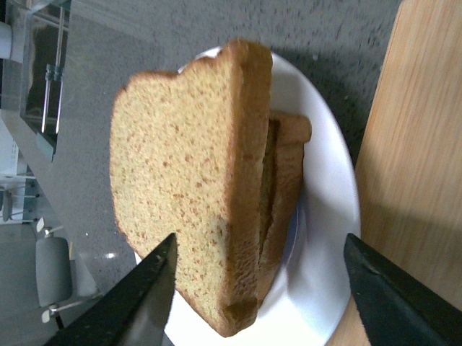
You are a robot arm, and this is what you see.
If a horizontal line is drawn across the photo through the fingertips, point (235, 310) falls below it.
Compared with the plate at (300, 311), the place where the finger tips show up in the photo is higher.
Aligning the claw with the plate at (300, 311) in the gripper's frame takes 0.024 m right and 0.049 m down.
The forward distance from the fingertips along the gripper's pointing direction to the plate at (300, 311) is 0.006 m.
